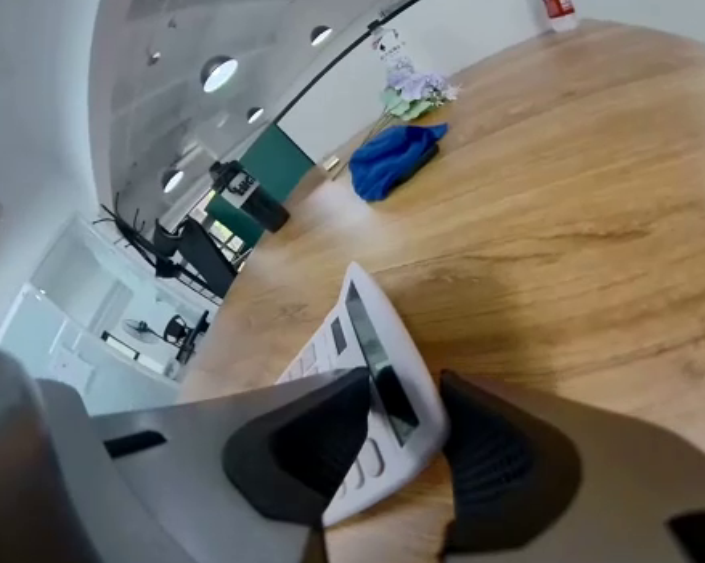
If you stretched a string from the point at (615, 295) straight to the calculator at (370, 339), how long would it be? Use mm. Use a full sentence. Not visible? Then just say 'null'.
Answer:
A straight line from the point at (615, 295) to the calculator at (370, 339) would be 119 millimeters long.
